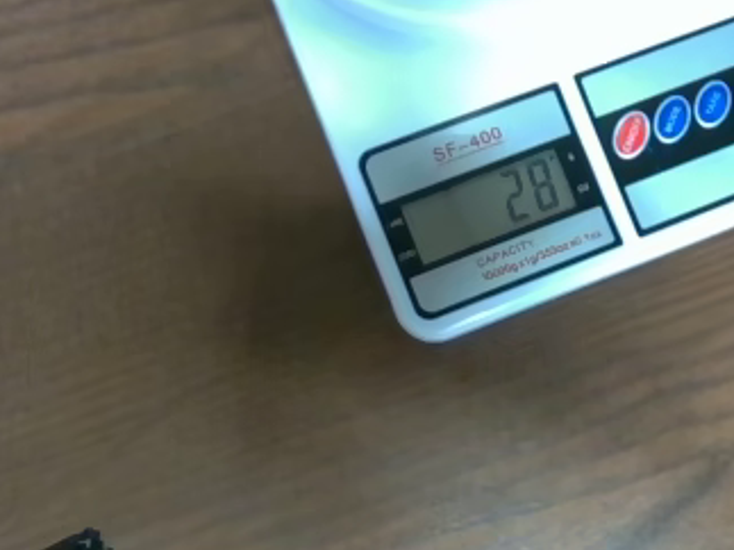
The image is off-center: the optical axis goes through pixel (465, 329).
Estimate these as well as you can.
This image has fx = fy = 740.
Q: Hey, could you tell me where the display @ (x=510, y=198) sits relative to the gripper camera? Give me x, y, z in centimeters, with the axes defined as x right, y down, z forward.
A: (1.4, -4.0, 22.7)
